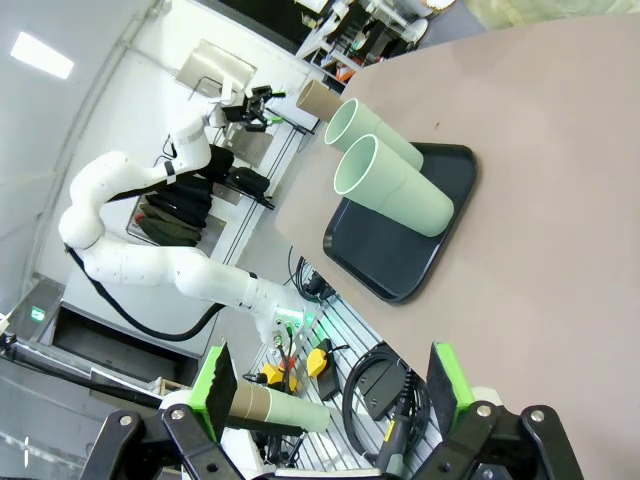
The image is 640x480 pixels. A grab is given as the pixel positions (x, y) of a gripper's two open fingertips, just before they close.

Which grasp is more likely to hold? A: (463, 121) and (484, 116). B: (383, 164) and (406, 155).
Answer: B

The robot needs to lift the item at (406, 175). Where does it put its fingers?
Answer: [[357, 207], [392, 147]]

